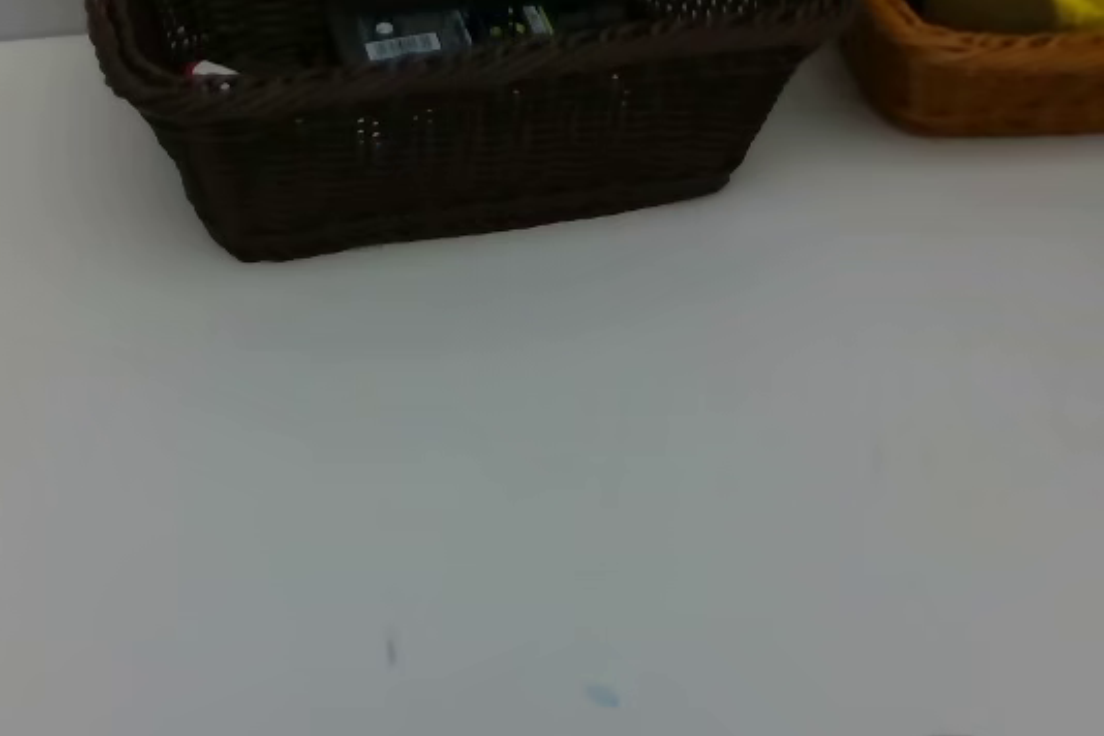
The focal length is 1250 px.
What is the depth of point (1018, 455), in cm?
49.4
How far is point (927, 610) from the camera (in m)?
0.449
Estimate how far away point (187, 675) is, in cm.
42.2
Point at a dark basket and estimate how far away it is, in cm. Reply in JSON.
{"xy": [464, 143], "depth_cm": 50.4}
